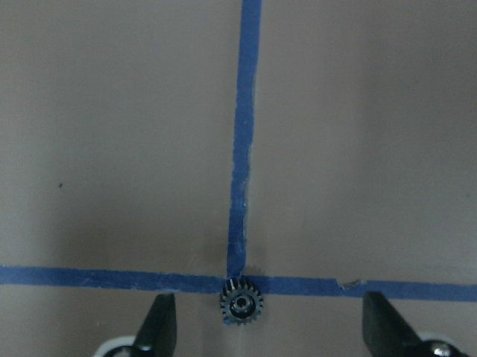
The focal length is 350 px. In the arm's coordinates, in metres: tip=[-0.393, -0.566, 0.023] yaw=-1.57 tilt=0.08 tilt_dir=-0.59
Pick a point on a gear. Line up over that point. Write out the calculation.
Gear: pixel (241, 297)
Spot straight below the gripper: (261, 283)
Gap right in the picture ≈ -0.012 m
Gap up in the picture ≈ -0.006 m
Picture right, in the arm's axes = (cos(yaw), sin(yaw)) = (cos(-1.57), sin(-1.57)) = (0.001, -1.000)
Picture up, in the arm's axes = (-sin(yaw), cos(yaw)) = (1.000, 0.001)
Move = gap right * picture right + gap up * picture up = -0.012 * (0.001, -1.000) + (-0.006) * (1.000, 0.001) = (-0.006, 0.012) m
Target = tip + move = (-0.393, -0.566) + (-0.006, 0.012) = (-0.399, -0.554) m
Length of the move = sqrt((-0.006)^2 + 0.012^2) = 0.013 m
Lined up to begin with (within 0.02 m)? 0.013 < 0.02, so yes
